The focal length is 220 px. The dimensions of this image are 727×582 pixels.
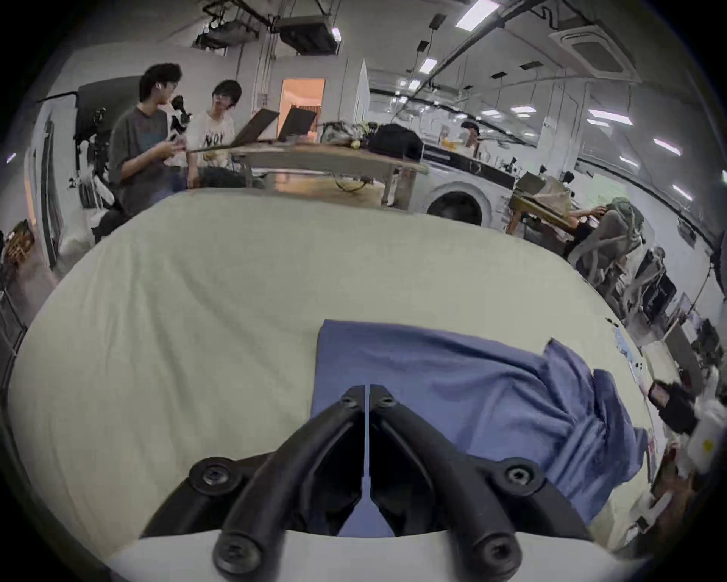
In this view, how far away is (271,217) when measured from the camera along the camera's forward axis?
52.0 centimetres

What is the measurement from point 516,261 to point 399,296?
0.526 meters

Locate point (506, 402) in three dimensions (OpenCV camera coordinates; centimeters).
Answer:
(17.4, 13.5, 20.4)

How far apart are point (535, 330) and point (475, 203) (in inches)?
37.24

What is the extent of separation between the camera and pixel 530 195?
38.24 inches

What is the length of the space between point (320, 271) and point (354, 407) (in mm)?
297

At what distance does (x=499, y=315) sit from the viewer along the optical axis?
14.02 inches

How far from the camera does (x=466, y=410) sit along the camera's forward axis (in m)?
0.197

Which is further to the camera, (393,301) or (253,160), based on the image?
(253,160)

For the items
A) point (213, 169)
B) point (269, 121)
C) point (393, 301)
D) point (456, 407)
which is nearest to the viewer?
point (456, 407)

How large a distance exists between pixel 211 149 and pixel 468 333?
1075 mm

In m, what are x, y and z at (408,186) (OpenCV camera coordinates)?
(0.231, -0.545, 1.019)

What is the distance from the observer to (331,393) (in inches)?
8.00

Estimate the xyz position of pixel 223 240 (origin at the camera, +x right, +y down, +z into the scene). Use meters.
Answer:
(-0.301, -0.110, 0.394)

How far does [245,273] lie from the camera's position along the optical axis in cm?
32.6

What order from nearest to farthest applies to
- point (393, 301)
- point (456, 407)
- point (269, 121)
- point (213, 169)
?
point (456, 407) < point (393, 301) < point (269, 121) < point (213, 169)

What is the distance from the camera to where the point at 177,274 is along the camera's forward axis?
28.8 centimetres

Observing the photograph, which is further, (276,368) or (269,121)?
(269,121)

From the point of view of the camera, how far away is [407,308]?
1.077ft

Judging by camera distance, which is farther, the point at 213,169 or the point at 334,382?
the point at 213,169

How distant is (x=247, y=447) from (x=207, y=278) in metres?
0.272

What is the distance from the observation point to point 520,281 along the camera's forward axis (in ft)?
1.600

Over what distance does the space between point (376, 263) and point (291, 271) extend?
0.161 m
